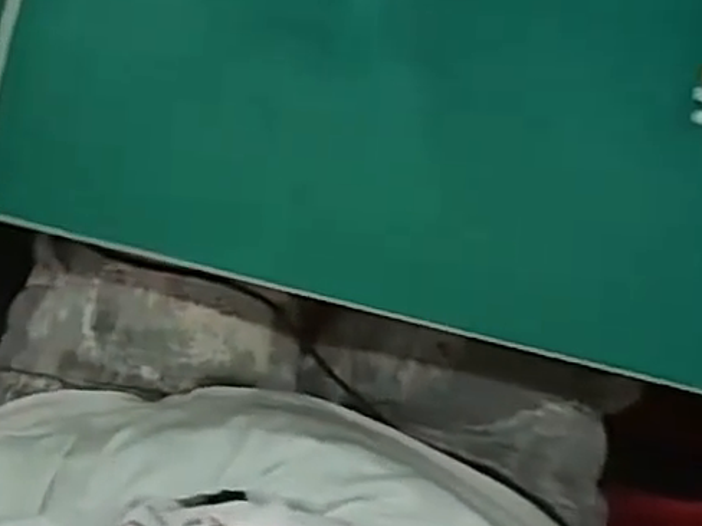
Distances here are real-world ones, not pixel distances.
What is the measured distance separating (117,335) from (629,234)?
285 mm

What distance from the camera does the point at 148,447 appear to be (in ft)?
1.572

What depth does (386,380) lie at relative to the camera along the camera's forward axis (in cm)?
58.9

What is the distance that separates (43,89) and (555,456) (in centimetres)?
36.6

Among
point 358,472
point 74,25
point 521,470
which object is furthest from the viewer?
point 521,470

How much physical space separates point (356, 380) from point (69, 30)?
298 millimetres

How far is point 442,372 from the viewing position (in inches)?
22.75

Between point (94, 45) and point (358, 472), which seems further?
point (358, 472)

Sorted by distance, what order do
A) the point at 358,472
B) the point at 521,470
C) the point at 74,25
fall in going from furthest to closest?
the point at 521,470 → the point at 358,472 → the point at 74,25

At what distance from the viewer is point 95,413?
1.721ft

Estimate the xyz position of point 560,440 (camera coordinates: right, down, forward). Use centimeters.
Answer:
(11.5, 10.1, 58.5)

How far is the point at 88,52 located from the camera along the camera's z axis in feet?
1.308

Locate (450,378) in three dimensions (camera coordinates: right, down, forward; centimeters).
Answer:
(5.4, 6.7, 57.8)

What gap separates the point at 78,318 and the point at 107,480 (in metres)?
0.111

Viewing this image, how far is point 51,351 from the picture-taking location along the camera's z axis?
21.29 inches

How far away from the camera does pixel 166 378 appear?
0.543 m

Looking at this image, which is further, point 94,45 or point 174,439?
point 174,439

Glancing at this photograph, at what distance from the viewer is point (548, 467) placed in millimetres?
577

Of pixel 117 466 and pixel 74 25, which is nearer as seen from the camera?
pixel 74 25

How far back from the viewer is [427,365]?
576 millimetres

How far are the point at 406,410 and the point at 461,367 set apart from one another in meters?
0.041

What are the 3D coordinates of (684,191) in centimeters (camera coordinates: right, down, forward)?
(15.5, -3.7, 48.7)

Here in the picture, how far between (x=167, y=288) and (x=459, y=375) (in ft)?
0.595
